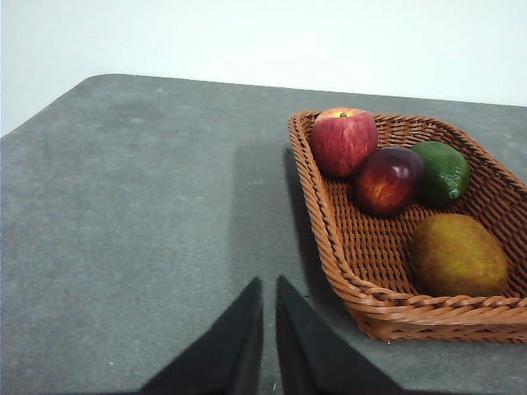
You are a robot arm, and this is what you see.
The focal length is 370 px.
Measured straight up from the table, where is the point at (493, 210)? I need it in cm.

3.5 centimetres

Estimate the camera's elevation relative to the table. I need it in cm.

20.5 centimetres

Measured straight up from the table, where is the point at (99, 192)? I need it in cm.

0.0 centimetres

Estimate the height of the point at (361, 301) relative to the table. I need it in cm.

5.7 centimetres

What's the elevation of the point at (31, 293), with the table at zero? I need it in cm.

0.0 centimetres

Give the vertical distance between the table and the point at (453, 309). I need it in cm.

5.9 centimetres

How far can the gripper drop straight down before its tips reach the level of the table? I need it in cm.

11.3 centimetres

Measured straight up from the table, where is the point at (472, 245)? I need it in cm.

5.5 centimetres

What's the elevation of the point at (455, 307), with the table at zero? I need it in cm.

5.8 centimetres

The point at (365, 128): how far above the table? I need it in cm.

7.2 centimetres

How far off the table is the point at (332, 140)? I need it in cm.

5.9 centimetres

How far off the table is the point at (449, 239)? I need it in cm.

5.3 centimetres

